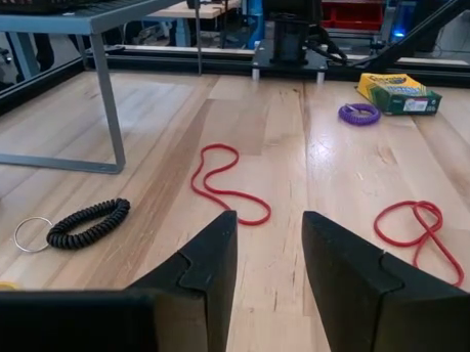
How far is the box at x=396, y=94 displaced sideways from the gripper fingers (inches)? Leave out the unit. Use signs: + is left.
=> -7.5
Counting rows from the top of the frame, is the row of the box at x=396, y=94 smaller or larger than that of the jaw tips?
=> smaller
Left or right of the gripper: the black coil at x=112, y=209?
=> left
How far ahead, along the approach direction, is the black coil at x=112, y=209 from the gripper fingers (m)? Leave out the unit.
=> 0.139
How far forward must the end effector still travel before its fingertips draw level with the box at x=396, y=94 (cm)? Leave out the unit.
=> 34.0
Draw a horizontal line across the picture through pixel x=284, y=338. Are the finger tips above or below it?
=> above
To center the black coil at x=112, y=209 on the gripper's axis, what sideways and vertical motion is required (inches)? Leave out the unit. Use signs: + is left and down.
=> 4.4, 2.5
